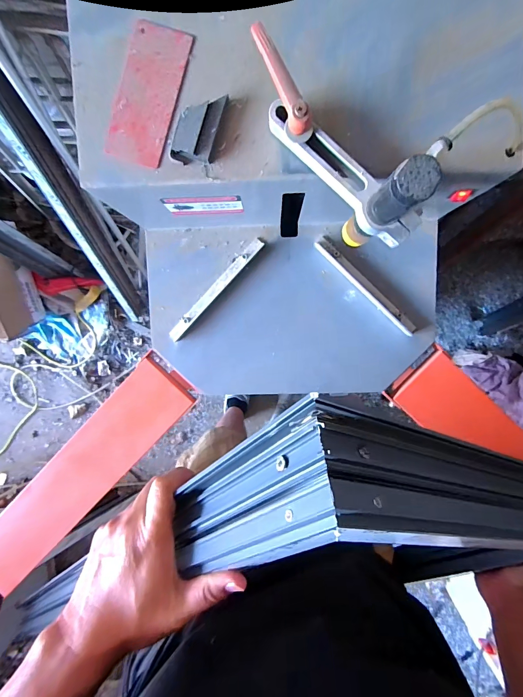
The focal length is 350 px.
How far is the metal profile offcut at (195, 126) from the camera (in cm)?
38.2
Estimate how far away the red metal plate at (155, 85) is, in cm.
39.0
